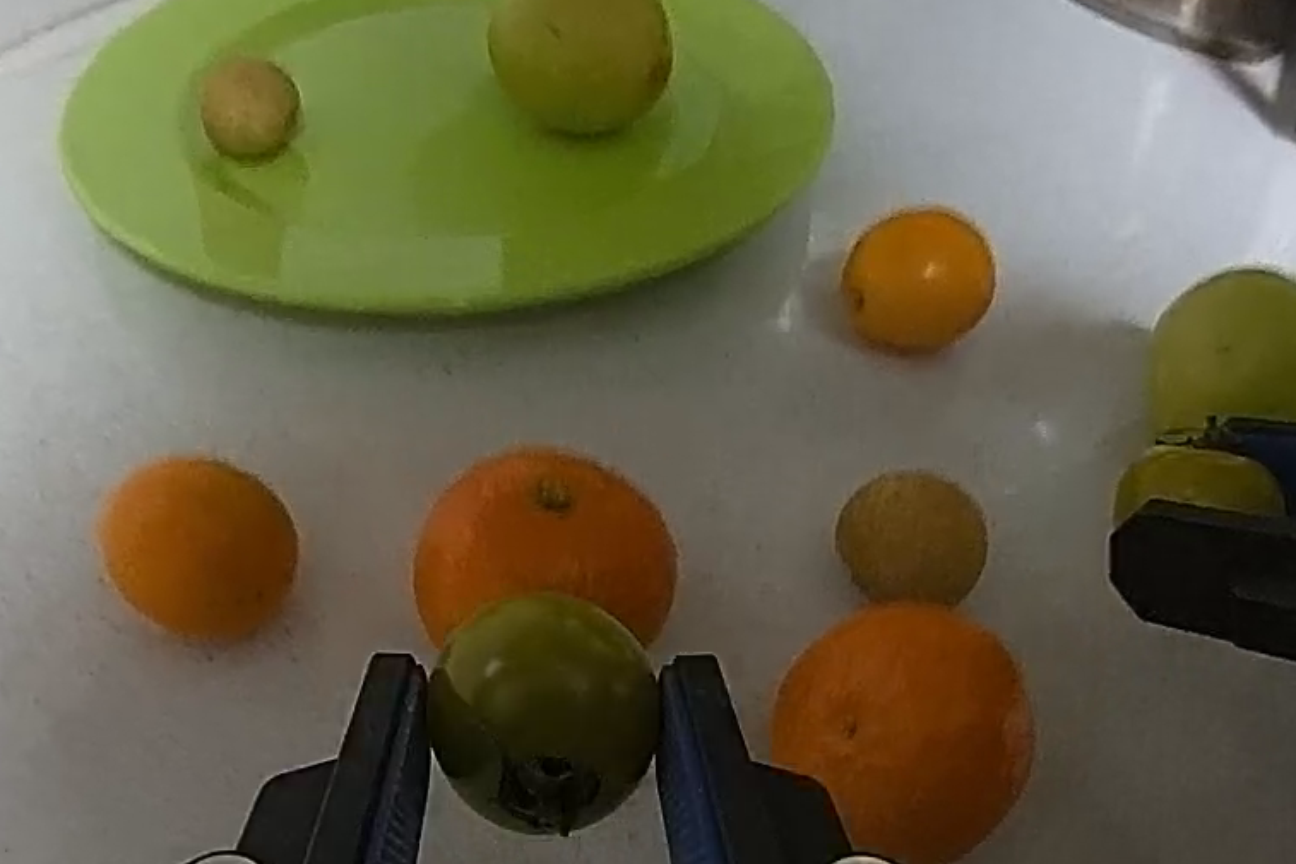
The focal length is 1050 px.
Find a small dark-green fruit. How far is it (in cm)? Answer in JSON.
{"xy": [546, 716], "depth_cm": 10.9}
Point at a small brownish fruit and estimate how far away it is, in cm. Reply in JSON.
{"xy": [250, 108], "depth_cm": 26.3}
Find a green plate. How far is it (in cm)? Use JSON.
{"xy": [726, 216], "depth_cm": 24.2}
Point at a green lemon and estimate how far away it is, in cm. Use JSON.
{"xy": [581, 48], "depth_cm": 25.9}
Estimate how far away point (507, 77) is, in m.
0.271
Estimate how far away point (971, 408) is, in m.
0.226
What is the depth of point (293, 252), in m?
0.234
